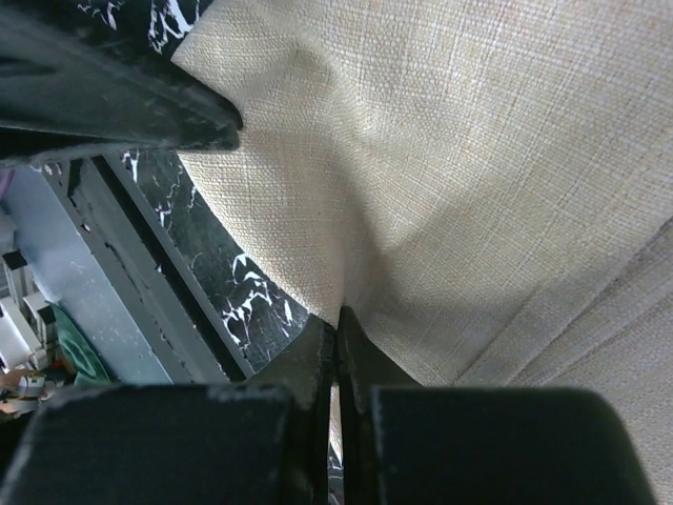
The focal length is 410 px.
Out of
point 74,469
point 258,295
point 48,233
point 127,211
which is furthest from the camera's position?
point 48,233

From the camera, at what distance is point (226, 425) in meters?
0.032

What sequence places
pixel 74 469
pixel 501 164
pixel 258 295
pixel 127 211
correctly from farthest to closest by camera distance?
pixel 127 211, pixel 258 295, pixel 501 164, pixel 74 469

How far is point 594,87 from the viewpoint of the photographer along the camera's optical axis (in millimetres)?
79

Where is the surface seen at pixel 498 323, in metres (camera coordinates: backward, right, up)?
(-0.111, 0.043, -0.018)

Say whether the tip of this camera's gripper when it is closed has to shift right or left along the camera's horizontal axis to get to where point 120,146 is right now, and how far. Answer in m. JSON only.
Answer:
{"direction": "left", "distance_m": 0.052}

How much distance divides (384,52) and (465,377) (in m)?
0.092

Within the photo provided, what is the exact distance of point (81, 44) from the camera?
0.239 feet

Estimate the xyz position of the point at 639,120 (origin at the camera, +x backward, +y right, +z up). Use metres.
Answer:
(-0.077, 0.057, 0.026)

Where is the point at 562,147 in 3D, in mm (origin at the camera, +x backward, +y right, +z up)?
(-87, 47, 23)

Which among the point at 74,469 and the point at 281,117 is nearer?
the point at 74,469

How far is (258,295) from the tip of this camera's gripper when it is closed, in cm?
8.9

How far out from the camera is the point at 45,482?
0.030 metres

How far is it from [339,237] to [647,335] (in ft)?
0.263

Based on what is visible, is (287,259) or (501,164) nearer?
(501,164)

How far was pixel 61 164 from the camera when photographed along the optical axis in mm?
336

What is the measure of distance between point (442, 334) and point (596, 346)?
0.040 meters

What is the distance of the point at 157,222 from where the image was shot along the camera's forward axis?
0.280 m

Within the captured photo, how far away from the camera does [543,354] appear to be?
0.106 meters

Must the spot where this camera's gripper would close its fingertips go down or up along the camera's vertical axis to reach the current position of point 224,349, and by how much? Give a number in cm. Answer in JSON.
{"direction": "down", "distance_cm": 4.7}

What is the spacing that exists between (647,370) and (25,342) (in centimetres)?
107.2

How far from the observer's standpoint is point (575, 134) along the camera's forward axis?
0.277 ft

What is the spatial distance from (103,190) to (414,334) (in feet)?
0.932

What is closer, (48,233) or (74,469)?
(74,469)

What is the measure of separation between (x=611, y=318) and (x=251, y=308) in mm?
185

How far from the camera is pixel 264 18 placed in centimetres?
10.4

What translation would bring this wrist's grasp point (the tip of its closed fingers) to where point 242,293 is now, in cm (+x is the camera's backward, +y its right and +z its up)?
(-8.9, -5.5, -0.1)
